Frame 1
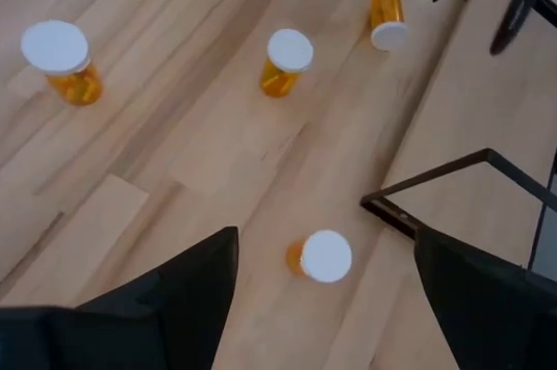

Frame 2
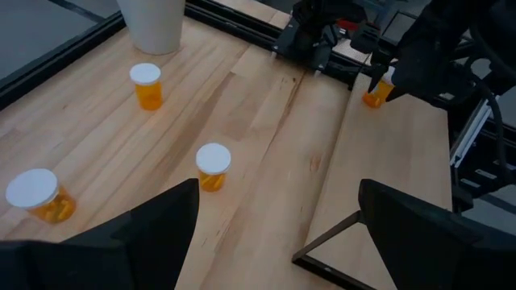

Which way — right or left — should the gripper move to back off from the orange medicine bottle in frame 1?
left
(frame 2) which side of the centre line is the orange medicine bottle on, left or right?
left
